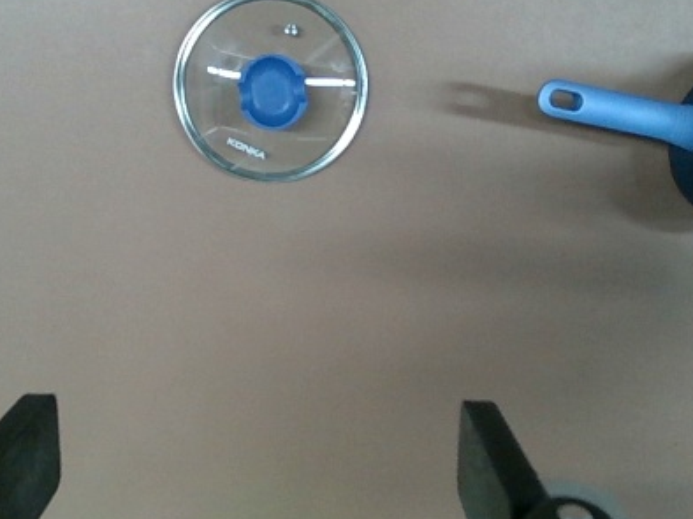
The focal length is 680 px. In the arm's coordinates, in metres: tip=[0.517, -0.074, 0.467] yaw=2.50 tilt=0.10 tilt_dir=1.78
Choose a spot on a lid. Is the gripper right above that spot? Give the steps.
Lid: at (271, 83)
Going straight down, the gripper lands at: (251, 171)
Offset right in the picture ≈ 0.019 m
Offset up in the picture ≈ 0.079 m
Picture right, in the arm's axes = (cos(yaw), sin(yaw)) = (cos(2.50), sin(2.50)) = (-0.801, 0.598)
Picture up, in the arm's axes = (-sin(yaw), cos(yaw)) = (-0.598, -0.801)
Move = offset right × picture right + offset up × picture up = 0.019 × (-0.801, 0.598) + 0.079 × (-0.598, -0.801) = (-0.062, -0.052) m
Goal = tip + move = (0.517, -0.074) + (-0.062, -0.052) = (0.455, -0.126) m
Length of the move = √((-0.062)² + (-0.052)²) = 0.081 m
Lined up (within 0.02 m)? 0.081 ≥ 0.02, so no
